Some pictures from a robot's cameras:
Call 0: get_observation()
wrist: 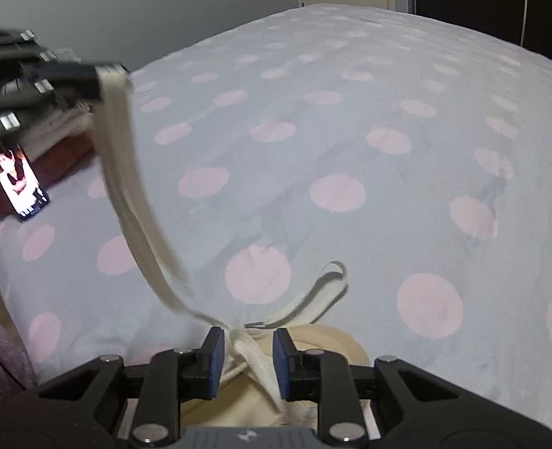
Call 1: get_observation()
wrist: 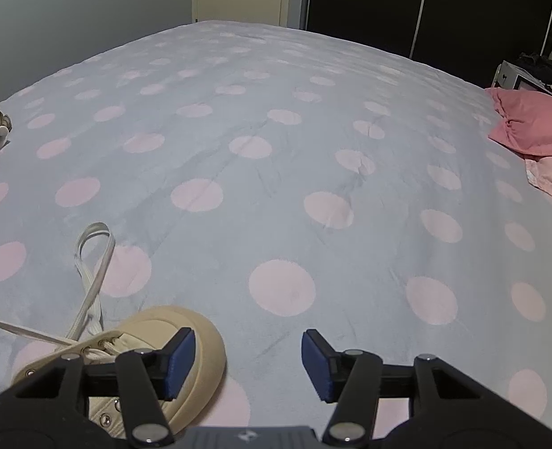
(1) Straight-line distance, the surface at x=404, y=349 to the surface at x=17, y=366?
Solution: ~0.408 m.
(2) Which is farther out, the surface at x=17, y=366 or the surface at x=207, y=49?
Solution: The surface at x=207, y=49.
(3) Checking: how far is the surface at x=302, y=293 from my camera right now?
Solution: ~0.353 m.
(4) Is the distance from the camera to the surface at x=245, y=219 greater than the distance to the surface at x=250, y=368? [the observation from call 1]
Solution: Yes.
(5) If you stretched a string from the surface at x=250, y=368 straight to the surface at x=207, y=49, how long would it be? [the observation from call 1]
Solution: ~1.072 m.
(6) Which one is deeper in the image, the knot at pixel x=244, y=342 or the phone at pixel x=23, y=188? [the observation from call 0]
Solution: The phone.
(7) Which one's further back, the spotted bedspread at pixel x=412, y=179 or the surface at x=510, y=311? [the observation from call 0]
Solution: The spotted bedspread at pixel x=412, y=179.
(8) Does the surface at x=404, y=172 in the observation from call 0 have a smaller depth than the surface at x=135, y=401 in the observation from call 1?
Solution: No.
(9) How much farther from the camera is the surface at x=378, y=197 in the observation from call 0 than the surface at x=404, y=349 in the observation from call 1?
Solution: 0.097 m.
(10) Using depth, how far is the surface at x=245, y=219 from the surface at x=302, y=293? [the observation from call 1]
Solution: ~0.128 m.
